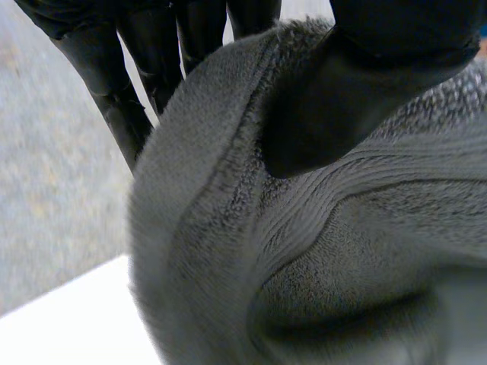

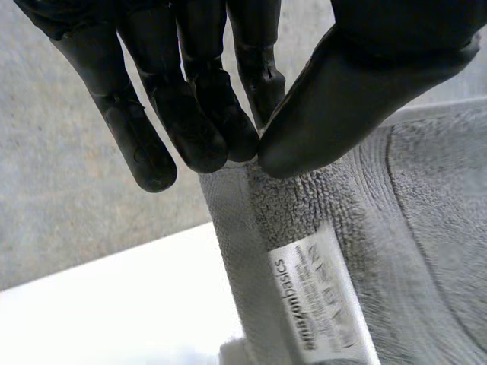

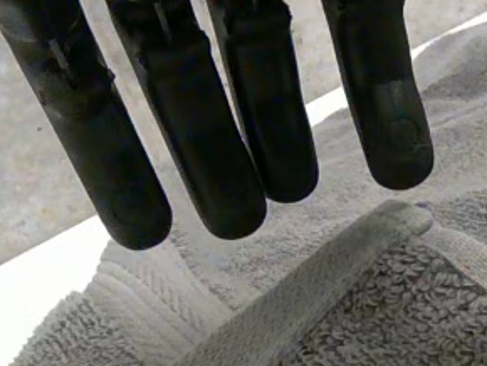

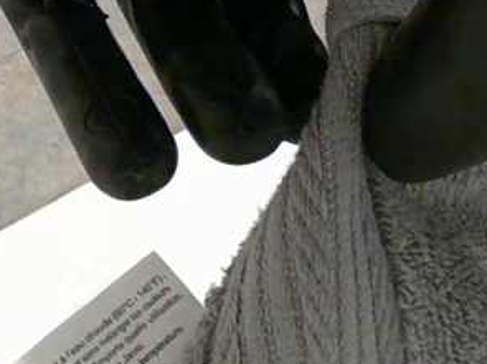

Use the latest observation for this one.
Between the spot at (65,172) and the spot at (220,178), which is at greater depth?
spot at (65,172)
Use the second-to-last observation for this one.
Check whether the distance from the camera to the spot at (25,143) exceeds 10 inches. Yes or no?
yes
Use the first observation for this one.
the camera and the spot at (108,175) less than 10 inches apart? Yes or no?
no
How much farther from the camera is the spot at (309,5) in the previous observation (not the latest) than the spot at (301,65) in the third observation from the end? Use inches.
4.1
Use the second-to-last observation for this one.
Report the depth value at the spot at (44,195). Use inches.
24.2
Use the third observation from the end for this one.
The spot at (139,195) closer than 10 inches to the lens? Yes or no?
no
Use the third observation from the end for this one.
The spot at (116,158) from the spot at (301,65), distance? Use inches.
17.1
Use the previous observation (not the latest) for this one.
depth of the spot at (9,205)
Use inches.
23.6
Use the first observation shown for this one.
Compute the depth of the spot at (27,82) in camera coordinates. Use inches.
20.2
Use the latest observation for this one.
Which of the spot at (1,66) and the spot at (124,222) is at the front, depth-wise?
spot at (124,222)
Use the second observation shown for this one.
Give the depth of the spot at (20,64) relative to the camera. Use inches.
16.6
